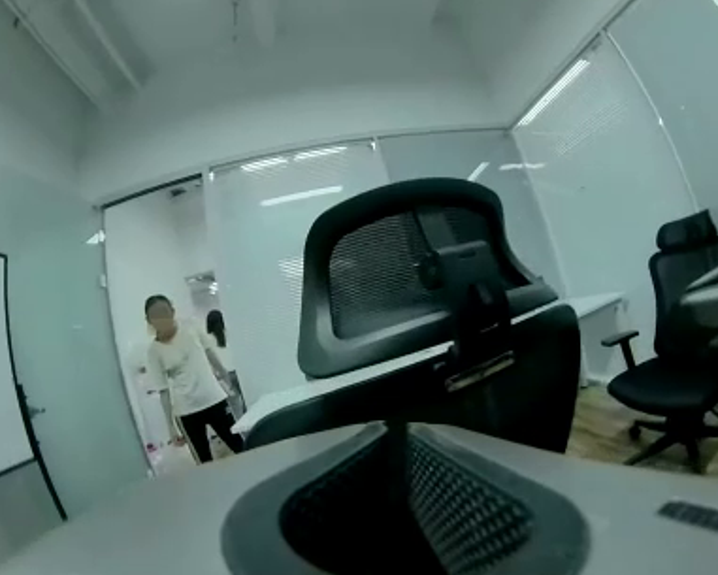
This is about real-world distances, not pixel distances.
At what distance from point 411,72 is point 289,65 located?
3.687 ft

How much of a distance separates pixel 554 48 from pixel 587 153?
88.9 centimetres

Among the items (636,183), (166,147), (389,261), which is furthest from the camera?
(166,147)

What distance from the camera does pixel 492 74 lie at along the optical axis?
7.217 ft

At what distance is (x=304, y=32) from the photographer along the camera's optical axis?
2.215m

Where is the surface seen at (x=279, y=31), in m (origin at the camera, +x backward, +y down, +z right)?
(-2.199, -2.474, -0.849)

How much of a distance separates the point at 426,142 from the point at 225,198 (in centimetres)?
165.4

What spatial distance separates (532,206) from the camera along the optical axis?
2173mm

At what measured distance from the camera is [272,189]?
2.026m

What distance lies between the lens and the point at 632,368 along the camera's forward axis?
3.441ft

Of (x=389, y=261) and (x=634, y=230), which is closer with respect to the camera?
(x=389, y=261)

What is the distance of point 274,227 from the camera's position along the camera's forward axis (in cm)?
199.3

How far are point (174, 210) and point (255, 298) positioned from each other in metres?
1.018

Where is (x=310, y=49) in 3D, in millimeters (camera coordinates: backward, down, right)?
(-2196, -2193, -518)

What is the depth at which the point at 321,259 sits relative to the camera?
31.8 cm

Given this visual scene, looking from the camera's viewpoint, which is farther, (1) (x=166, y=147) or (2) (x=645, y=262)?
(1) (x=166, y=147)

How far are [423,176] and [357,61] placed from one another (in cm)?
132.3

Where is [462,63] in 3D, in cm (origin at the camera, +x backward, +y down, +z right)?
(-233.5, -232.4, 99.7)

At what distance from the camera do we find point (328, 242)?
12.40 inches

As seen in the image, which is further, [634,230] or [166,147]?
[166,147]

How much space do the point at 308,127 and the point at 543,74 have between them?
6.421 feet

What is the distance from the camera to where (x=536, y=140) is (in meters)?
1.981

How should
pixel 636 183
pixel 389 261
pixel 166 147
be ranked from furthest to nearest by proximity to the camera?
pixel 166 147, pixel 636 183, pixel 389 261
